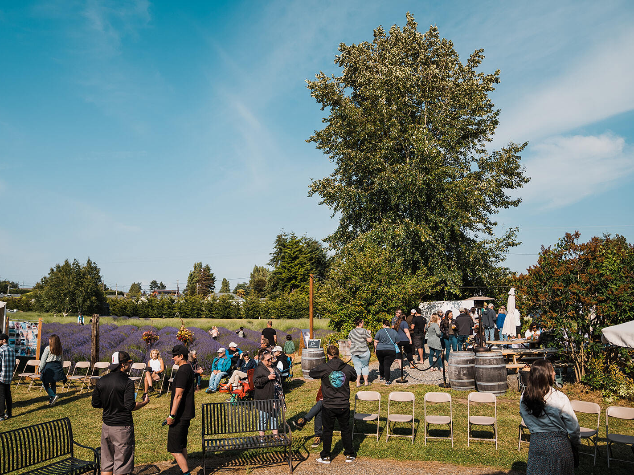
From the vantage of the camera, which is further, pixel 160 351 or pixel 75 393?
pixel 160 351

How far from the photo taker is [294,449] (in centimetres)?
699

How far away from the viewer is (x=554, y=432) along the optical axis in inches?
158

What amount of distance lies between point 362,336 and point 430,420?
4.31 meters

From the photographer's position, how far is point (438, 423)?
24.2ft

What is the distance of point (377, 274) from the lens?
720 inches

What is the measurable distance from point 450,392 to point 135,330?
50.8 feet

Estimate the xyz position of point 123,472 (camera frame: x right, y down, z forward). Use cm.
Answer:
(-230, 280, 509)

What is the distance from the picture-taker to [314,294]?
2319 centimetres

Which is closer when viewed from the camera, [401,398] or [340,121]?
[401,398]

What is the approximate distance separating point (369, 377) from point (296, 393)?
253 centimetres

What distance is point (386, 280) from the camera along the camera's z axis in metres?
18.4

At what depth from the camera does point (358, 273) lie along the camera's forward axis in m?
18.2

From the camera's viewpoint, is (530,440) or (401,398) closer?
(530,440)

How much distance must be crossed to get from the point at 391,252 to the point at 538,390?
56.0ft

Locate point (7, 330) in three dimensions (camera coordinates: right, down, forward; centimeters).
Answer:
(-1054, 317, 1448)

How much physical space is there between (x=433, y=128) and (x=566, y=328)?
15.2 m

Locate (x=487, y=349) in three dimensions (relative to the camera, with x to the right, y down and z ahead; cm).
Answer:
(449, 295, 1147)

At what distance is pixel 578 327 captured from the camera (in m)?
10.4

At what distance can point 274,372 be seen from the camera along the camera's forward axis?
7225 millimetres

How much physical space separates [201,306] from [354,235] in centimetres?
2959

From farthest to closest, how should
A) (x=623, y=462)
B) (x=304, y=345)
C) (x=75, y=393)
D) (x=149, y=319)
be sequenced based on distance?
(x=149, y=319)
(x=304, y=345)
(x=75, y=393)
(x=623, y=462)

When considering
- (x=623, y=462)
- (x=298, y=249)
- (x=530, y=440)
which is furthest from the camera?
(x=298, y=249)
